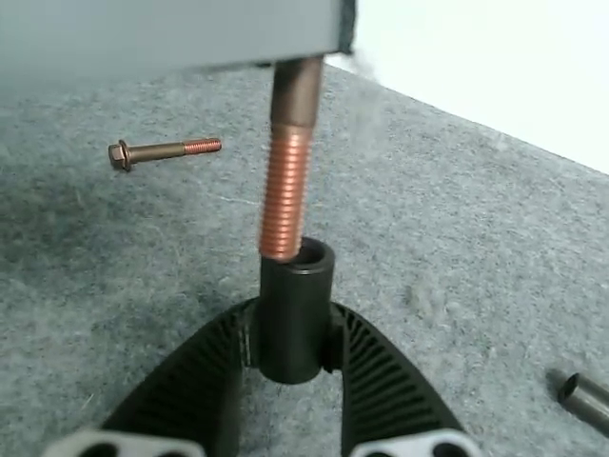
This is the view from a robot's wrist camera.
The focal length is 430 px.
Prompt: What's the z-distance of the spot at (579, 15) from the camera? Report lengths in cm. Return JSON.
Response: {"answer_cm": 33.9}

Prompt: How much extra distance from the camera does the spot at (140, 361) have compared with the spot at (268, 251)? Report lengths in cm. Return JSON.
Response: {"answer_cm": 9.8}

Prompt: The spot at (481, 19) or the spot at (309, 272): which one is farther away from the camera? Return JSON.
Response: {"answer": "spot at (481, 19)"}

